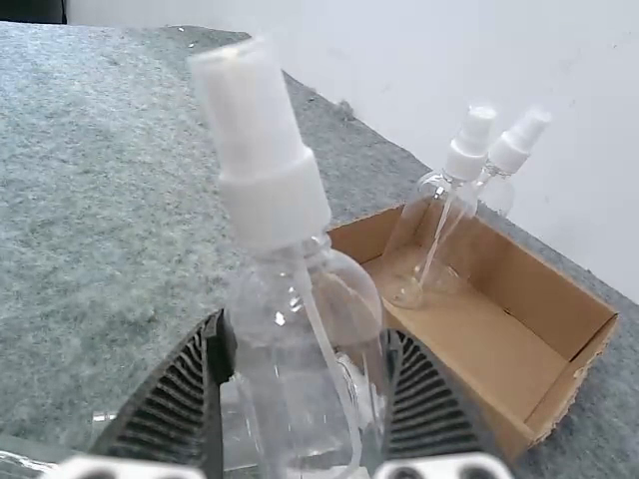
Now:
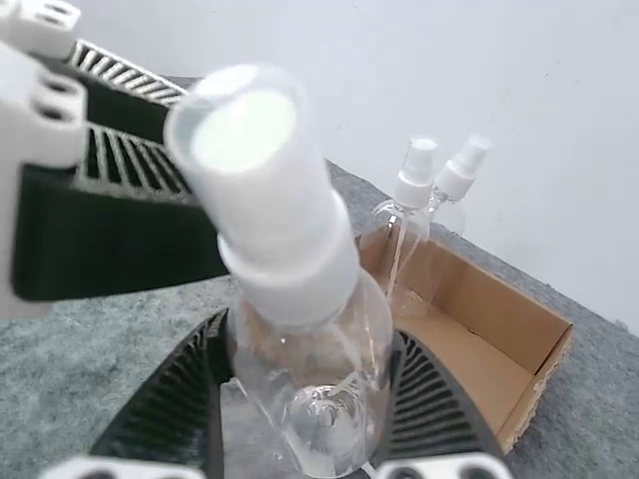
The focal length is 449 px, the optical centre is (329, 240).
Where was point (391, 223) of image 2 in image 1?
[438, 194]
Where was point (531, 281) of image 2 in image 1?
[572, 266]
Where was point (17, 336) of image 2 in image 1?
[60, 281]
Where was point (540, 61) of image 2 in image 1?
[607, 32]
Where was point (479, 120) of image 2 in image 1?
[534, 92]
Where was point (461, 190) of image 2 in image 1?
[514, 164]
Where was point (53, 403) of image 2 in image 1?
[93, 348]
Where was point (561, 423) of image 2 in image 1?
[594, 412]
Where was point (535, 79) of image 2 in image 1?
[600, 51]
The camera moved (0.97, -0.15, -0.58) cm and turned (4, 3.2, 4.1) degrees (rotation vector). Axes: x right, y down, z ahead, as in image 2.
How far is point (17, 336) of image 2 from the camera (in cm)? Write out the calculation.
Match in image 1: (60, 281)
Lens distortion: small
Corrected for the turn = (60, 281) rotated by (-4, -3.2, -4.1) degrees = (27, 336)
Shift in x = 27 − 17 = 10 px
Pixels from centre = 27 − 329 = -302 px
Depth = (focal length × move right − pixels from centre × move ahead) ÷ shift = (449 × 0.97 − (-302) × (-0.58)) ÷ 10 = (435.53 − 175.16) ÷ 10 = 260.37 ÷ 10 = 26.0 cm
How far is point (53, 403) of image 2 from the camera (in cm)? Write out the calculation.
Match in image 1: (93, 348)
Lens distortion: small
Corrected for the turn = (93, 348) rotated by (-4, -3.2, -4.1) degrees = (65, 404)
Shift in x = 65 − 53 = 12 px
Pixels from centre = 65 − 329 = -264 px
Depth = (focal length × move right − pixels from centre × move ahead) ÷ shift = (449 × 0.97 − (-264) × (-0.58)) ÷ 12 = (435.53 − 153.12) ÷ 12 = 282.41 ÷ 12 = 23.5 cm
